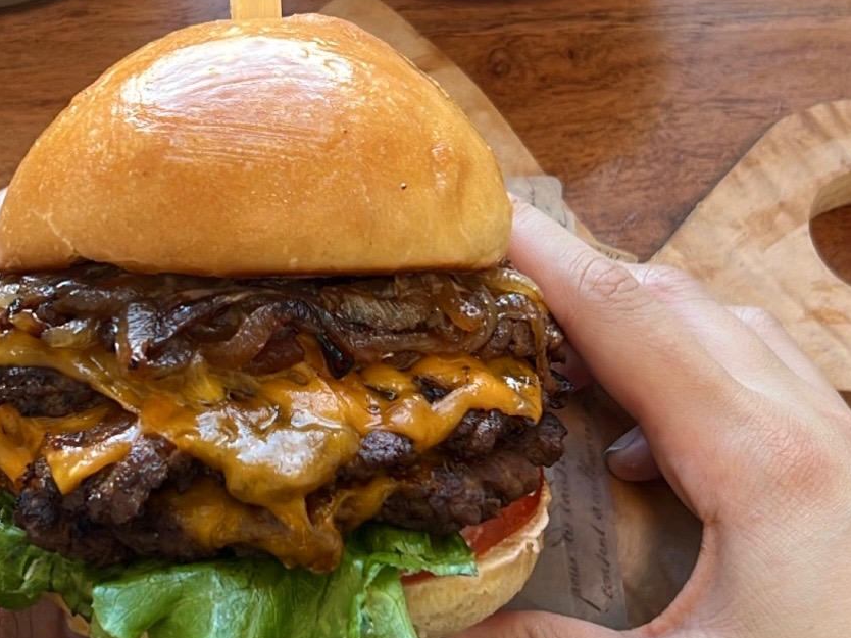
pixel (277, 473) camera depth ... 33.4 centimeters.
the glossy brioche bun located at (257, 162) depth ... 34.6 centimeters.
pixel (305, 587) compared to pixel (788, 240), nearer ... Pixel (305, 587).
